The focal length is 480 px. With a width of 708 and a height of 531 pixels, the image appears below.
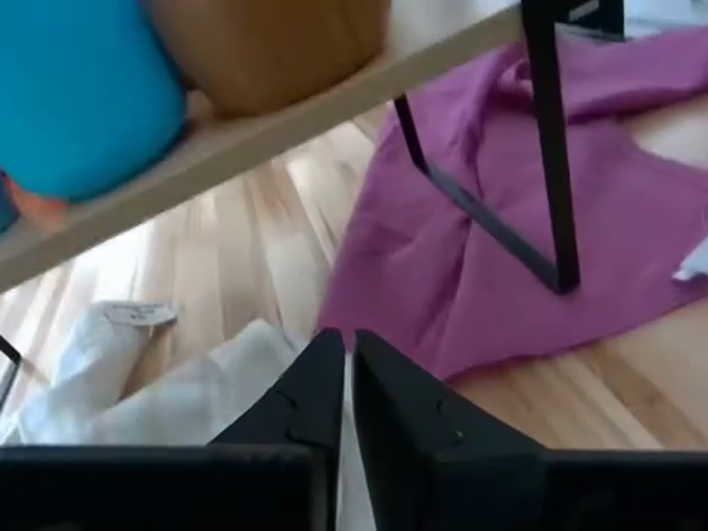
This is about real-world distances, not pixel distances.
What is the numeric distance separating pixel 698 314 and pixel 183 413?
9.10 inches

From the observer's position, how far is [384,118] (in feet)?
1.664

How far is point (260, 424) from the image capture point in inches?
2.49

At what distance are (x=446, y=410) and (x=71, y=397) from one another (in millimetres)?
260

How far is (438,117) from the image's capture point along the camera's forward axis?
456 mm

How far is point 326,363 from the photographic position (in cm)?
8.4

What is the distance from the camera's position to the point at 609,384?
21.5 cm

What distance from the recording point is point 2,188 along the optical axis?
0.199 metres

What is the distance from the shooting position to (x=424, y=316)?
0.275 meters

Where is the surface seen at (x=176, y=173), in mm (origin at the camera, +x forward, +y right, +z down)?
(169, -65, -34)

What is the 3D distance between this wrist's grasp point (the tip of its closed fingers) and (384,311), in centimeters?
17.3

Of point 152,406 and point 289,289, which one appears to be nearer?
point 152,406

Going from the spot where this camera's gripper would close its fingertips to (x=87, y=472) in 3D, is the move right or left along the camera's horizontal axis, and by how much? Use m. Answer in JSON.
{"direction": "left", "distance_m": 0.019}

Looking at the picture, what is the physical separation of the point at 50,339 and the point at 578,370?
1.361ft

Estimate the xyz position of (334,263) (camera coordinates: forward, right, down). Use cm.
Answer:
(32.6, -1.4, -0.1)

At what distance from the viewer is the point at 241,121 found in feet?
0.607

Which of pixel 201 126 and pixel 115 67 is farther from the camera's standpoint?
pixel 201 126

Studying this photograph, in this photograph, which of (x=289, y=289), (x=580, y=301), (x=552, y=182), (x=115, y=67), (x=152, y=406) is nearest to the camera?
(x=115, y=67)

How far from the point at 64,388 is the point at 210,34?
216mm

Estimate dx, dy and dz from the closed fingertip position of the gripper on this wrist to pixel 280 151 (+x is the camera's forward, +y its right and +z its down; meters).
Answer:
(0.066, -0.027, -0.063)

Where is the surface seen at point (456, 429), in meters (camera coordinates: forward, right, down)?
(0.064, 0.013, 0.022)

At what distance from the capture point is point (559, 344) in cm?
23.6

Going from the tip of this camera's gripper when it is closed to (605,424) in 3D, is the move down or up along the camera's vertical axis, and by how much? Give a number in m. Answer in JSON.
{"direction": "down", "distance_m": 0.044}

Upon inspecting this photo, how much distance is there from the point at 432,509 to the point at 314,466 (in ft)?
0.100

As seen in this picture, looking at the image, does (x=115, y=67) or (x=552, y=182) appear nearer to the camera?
(x=115, y=67)

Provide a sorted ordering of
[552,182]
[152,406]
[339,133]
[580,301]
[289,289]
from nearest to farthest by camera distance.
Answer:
[152,406] < [552,182] < [580,301] < [289,289] < [339,133]

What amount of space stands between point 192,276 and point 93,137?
0.253 metres
